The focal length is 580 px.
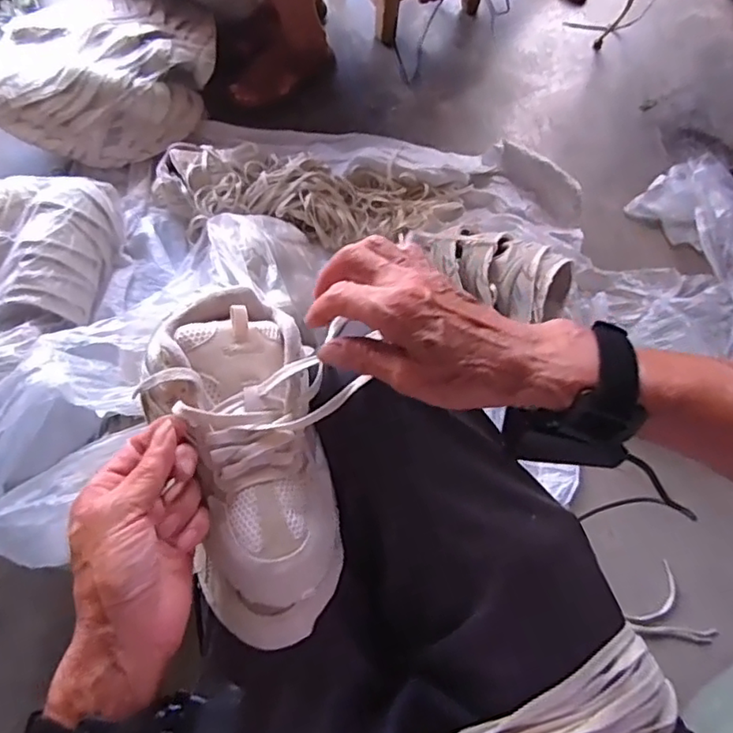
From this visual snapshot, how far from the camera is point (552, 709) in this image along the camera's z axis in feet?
1.27

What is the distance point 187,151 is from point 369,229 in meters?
0.36

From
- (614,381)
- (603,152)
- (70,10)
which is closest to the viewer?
(614,381)

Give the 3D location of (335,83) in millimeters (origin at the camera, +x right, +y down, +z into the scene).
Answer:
(-71, -646, 1258)

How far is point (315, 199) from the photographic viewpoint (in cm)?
103.7

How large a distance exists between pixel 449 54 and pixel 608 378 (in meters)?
1.25

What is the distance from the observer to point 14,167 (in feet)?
3.58

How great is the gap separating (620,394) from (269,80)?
1.07 metres

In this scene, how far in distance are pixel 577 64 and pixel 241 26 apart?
784mm

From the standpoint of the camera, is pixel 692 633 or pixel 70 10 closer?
pixel 692 633

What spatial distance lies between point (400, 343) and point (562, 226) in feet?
3.09

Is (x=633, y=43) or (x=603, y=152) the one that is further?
(x=633, y=43)

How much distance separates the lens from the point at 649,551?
937 mm

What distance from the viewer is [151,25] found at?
3.416 ft

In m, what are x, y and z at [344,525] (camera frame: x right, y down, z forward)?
(-0.017, 0.112, 0.428)

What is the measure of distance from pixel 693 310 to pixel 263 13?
107.7cm

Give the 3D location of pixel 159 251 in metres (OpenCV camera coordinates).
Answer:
(-0.375, -0.210, 1.008)

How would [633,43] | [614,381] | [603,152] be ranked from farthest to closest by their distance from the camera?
1. [633,43]
2. [603,152]
3. [614,381]

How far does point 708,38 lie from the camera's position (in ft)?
4.61

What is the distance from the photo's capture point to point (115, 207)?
3.278 feet

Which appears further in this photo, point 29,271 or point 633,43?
point 633,43

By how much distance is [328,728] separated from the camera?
37.5 centimetres

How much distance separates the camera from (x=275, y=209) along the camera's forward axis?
3.384 feet
